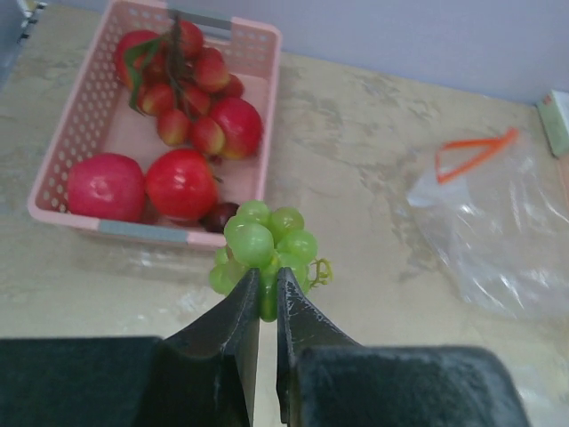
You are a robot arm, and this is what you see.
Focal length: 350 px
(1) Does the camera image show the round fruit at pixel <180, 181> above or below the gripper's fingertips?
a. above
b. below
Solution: a
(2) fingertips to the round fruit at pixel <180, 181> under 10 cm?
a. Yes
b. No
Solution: b
